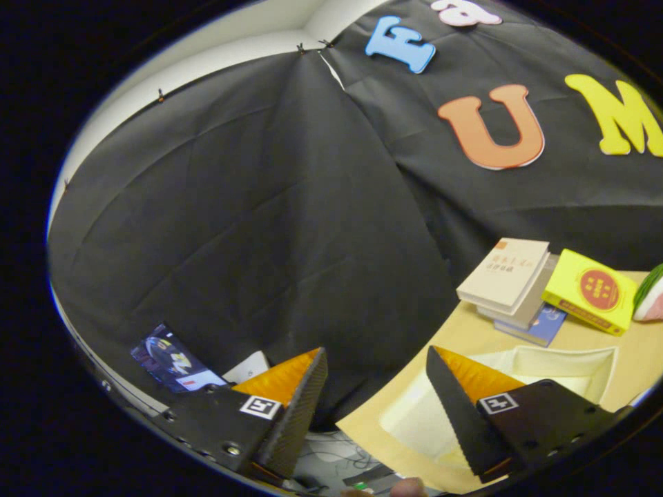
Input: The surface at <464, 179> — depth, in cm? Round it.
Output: about 67 cm
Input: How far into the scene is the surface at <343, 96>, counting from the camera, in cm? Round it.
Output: about 76 cm
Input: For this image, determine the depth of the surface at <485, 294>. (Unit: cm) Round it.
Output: about 44 cm
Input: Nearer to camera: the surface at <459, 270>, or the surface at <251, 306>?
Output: the surface at <251, 306>
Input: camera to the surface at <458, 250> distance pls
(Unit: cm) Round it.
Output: about 88 cm
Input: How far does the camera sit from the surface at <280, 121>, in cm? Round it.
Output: about 69 cm
